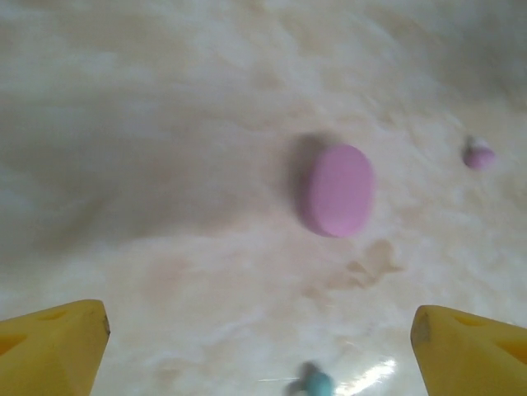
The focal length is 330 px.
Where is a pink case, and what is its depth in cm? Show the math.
Location: (338, 190)
Endpoints: (330, 236), (345, 144)
Size in the image = sqrt((345 - 330)^2 + (236 - 144)^2) = 93 px
Physical size ≈ 5.9 cm
Depth = focal length * physical size / size in the image = 330 * 5.9 / 93 = 20.9 cm
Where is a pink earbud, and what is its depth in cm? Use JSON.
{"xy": [478, 155], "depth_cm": 25.5}
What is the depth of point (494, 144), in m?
0.278
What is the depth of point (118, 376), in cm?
17.1
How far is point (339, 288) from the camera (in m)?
0.215
